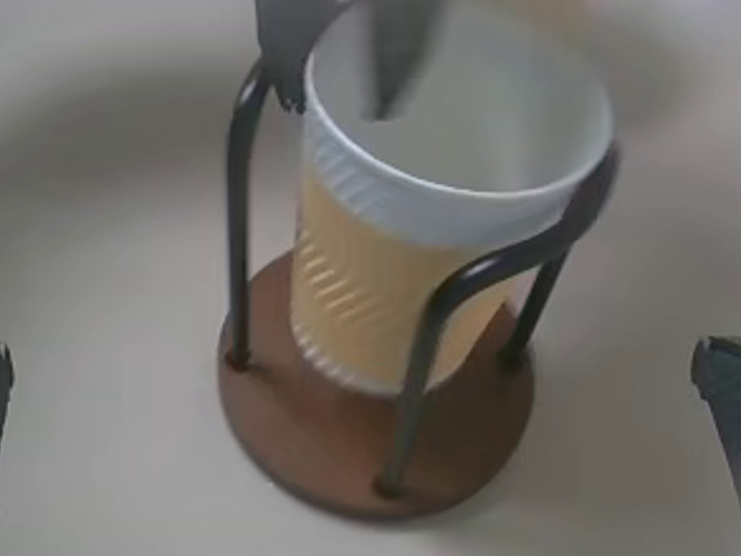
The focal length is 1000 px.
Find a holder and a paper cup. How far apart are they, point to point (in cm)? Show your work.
Holder: at (337, 446), depth ≈ 31.1 cm
Paper cup: at (479, 165), depth ≈ 26.4 cm
Gap across the image ≈ 8.9 cm
Depth gap = 31.1 - 26.4 = 4.7 cm
Straight-line distance = √(gap across the image² + depth gap²) = √(8.9² + 4.7²) = 10.1 cm
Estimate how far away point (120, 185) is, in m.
0.377
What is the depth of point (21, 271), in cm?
35.6
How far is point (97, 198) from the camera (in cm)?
37.4
